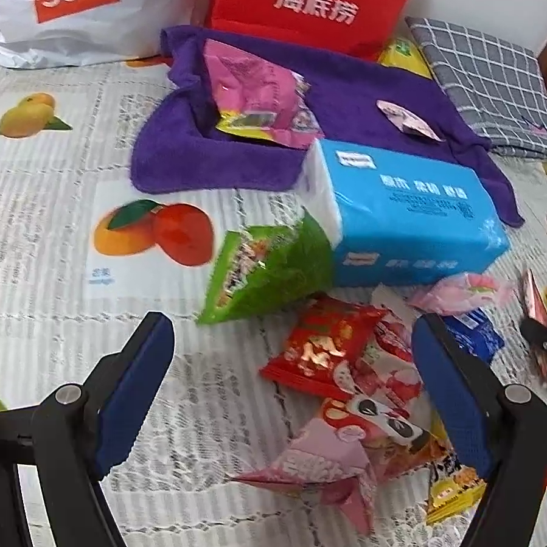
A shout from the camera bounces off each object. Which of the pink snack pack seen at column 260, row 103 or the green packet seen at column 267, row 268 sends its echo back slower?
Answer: the pink snack pack
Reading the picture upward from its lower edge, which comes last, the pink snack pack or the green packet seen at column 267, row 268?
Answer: the pink snack pack
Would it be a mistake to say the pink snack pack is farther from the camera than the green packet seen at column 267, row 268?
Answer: no
